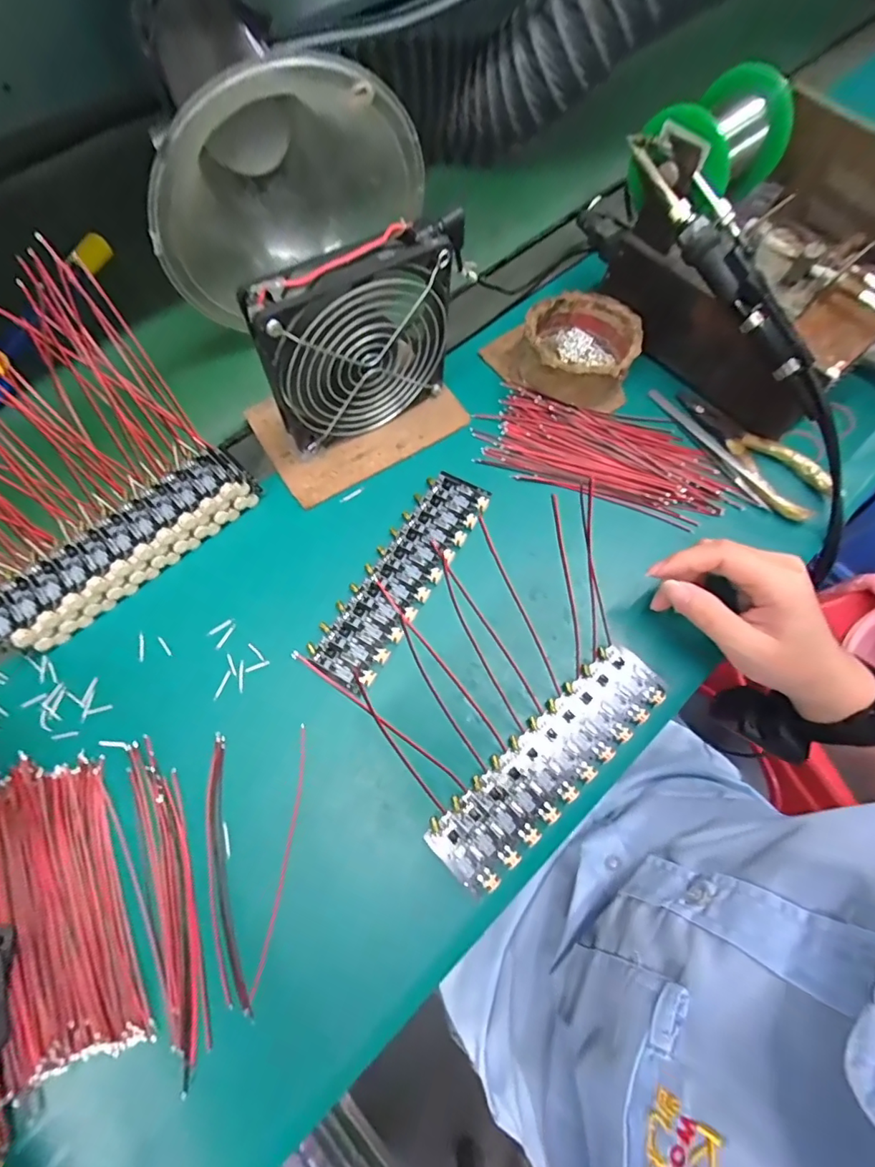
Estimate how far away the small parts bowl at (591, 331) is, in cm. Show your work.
Edge pixels: (524, 336), (643, 336)
True span across the view ≈ 9.1 cm
Apparent span = 643 − 524 = 119 px
Focal length ≈ 500 px
Depth = focal length × true span ÷ apparent span = 500 × 9.1 ÷ 119 = 38.2 cm
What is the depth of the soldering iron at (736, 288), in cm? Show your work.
Edge pixels: (655, 135), (811, 417)
True span across the view ≈ 20.5 cm
Apparent span = √((811 − 655)² + (417 − 135)²) = 322 px
Depth = focal length × true span ÷ apparent span = 500 × 20.5 ÷ 322 = 31.8 cm
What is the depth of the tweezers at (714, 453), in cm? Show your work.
Edge pixels: (654, 389), (768, 508)
True span across the view ≈ 12.4 cm
Apparent span = √((768 − 654)² + (508 − 389)²) = 165 px
Depth = focal length × true span ÷ apparent span = 500 × 12.4 ÷ 165 = 37.6 cm
